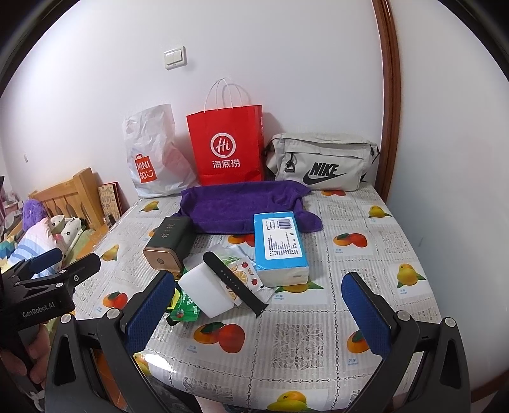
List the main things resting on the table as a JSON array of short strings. ["white plastic bag", "red paper bag", "pale Nike bag", "purple cloth", "blue and white box", "dark brown box", "white block-shaped item", "black strip-shaped item", "green packet"]
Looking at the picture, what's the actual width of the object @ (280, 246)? around 8.8 centimeters
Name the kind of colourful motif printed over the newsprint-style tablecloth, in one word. Fruit
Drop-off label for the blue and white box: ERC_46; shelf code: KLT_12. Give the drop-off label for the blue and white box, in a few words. ERC_46
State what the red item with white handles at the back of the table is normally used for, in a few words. Carrying shopping
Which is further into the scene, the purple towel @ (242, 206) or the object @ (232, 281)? the purple towel
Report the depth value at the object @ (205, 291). around 26.9 centimeters
